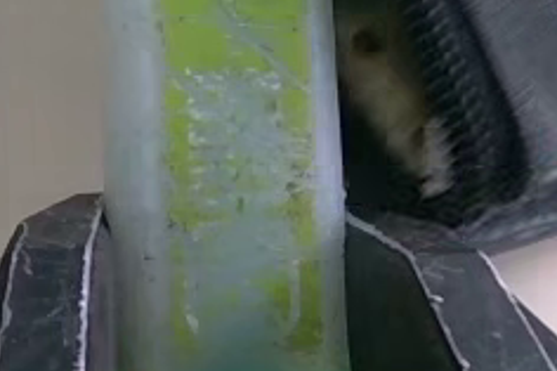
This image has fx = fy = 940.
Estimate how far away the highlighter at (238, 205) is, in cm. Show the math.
Real span ~ 2.4 cm
Opposite edges: (104, 208), (343, 203)
Apparent span = sqrt((343 - 104)**2 + (208 - 203)**2) = 239 px
Distance from the camera = focal length * real span / apparent span = 940 * 2.4 / 239 = 9.4 cm
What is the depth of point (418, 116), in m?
0.107
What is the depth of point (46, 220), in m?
0.091
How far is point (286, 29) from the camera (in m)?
0.096
